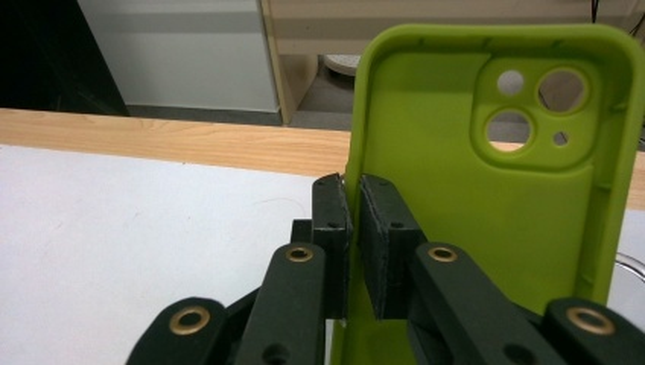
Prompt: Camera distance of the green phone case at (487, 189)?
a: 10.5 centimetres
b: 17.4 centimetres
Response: a

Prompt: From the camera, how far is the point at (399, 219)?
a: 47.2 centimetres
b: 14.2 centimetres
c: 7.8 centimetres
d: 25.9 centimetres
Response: c

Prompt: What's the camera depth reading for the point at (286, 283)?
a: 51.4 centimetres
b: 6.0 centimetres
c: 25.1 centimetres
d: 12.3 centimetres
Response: b

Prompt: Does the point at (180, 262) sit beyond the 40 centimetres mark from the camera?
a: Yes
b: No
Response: b

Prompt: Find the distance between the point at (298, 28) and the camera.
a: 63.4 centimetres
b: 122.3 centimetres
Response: b

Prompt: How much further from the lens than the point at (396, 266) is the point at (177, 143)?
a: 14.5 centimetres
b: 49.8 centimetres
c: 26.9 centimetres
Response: c

